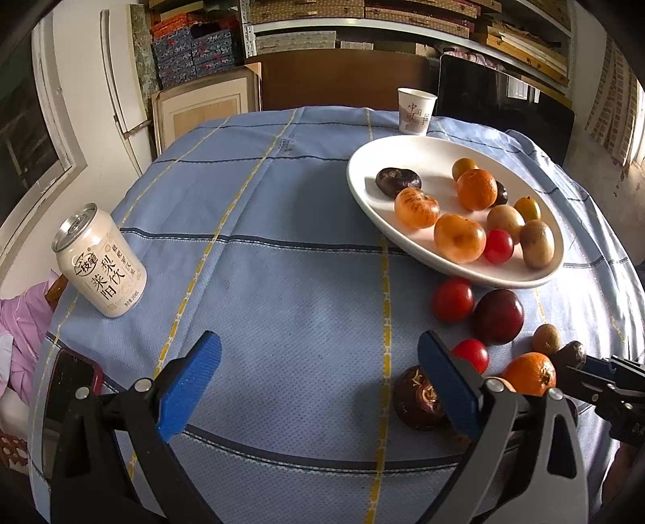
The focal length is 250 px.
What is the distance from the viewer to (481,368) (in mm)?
120

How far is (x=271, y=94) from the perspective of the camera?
1.005 meters

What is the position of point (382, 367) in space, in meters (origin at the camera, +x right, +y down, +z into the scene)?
(0.041, 0.065, 0.146)

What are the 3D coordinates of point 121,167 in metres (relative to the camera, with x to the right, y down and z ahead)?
(-1.045, -0.522, 0.928)

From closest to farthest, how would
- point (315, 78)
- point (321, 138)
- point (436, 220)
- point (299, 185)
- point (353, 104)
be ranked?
point (436, 220) → point (299, 185) → point (321, 138) → point (315, 78) → point (353, 104)

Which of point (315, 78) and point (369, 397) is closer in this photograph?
point (369, 397)

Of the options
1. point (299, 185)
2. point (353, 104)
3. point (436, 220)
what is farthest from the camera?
point (353, 104)

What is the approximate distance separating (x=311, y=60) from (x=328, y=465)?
134.1 cm

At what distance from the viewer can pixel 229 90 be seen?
938 mm

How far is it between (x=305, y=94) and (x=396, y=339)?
4.066ft

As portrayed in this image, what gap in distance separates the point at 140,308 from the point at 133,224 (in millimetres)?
134

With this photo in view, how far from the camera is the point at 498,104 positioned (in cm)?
79.3

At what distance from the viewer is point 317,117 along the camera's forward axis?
1.451 ft

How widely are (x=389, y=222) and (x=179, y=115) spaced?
1.361m

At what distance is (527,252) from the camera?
162mm

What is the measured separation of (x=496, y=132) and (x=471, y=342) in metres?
0.599

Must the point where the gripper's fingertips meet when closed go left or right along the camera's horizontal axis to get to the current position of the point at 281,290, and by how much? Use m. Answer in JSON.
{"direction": "left", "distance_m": 0.028}

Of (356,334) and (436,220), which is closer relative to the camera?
(356,334)

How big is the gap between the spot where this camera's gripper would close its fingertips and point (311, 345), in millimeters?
33

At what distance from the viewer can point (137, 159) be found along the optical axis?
1.026 metres

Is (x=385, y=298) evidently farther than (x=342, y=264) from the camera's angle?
No

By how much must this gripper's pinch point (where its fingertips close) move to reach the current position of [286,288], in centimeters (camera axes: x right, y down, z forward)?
(-2.5, -1.7, 5.7)

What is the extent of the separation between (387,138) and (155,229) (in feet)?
1.001

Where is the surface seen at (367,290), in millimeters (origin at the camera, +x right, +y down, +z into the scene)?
(36, 19, 183)

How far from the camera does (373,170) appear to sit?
0.261 meters

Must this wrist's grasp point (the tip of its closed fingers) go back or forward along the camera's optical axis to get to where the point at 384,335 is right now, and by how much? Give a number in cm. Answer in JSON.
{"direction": "forward", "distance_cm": 3.0}

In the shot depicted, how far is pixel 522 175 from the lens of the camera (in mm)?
317
